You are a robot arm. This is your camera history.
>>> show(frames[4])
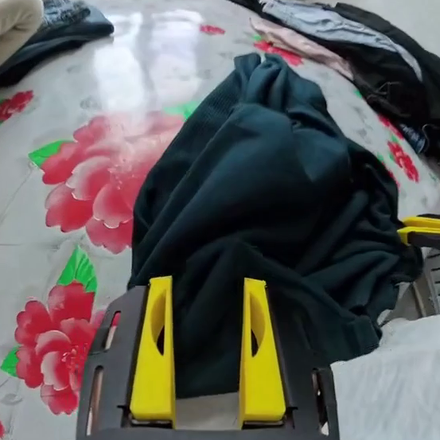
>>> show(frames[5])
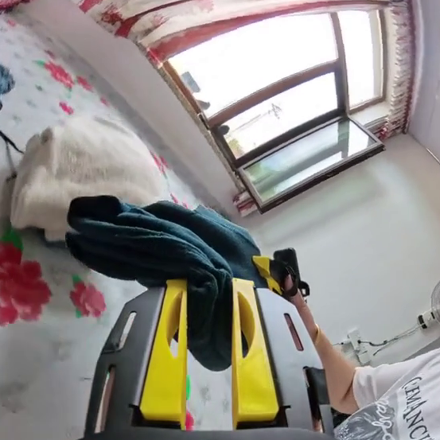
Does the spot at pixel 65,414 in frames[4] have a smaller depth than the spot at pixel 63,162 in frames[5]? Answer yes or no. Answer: Yes
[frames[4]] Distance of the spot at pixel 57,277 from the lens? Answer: About 185 mm
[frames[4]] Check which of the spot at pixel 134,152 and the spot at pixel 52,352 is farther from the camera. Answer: The spot at pixel 134,152
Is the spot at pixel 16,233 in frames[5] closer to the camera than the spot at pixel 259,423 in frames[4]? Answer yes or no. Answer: No
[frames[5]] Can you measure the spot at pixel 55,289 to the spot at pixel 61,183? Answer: About 191 mm
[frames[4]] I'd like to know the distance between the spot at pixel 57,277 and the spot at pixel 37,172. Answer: About 144 mm
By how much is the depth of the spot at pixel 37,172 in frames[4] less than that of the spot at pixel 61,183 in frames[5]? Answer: 88 mm
